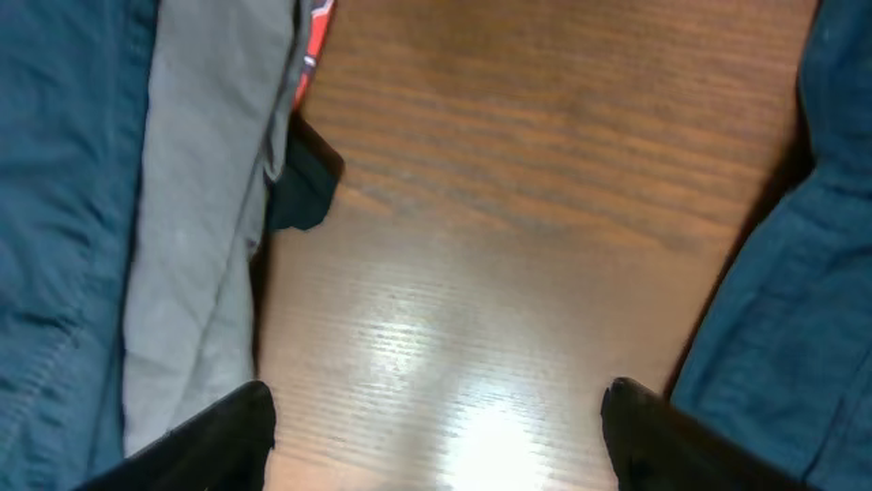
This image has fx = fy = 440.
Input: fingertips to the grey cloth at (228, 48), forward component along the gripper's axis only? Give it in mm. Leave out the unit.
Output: 168
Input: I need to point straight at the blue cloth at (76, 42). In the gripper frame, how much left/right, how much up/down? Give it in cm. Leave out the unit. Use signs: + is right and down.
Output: (-17.5, -6.7)
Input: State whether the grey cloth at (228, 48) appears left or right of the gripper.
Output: left
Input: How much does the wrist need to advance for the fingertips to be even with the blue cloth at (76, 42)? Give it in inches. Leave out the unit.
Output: 6.4
